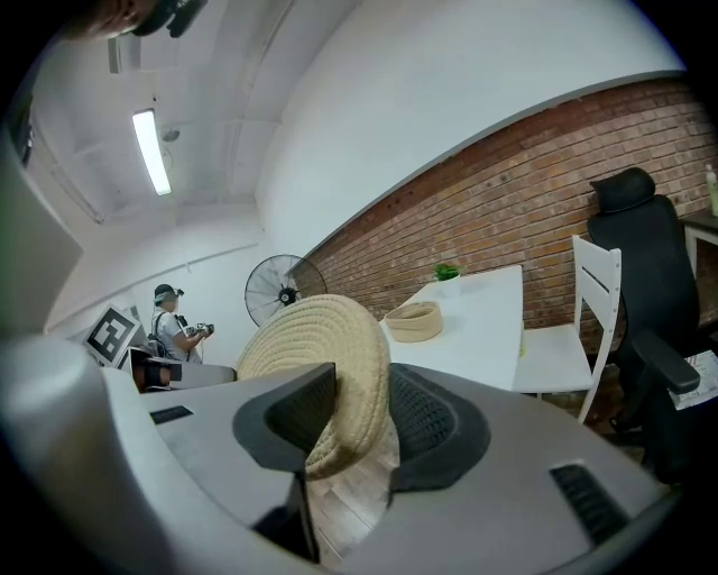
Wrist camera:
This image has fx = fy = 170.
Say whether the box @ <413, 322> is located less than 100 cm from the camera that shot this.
yep

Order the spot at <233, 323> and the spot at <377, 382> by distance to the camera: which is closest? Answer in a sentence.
That would be the spot at <377, 382>.

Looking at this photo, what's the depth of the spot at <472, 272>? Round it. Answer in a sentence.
The camera is 92 cm from the spot at <472, 272>.

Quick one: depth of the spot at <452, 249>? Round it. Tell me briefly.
Estimated at 97 cm.

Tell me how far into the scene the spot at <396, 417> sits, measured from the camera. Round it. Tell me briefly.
About 9 cm from the camera.

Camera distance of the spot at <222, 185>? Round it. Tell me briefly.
Looks like 216 cm.

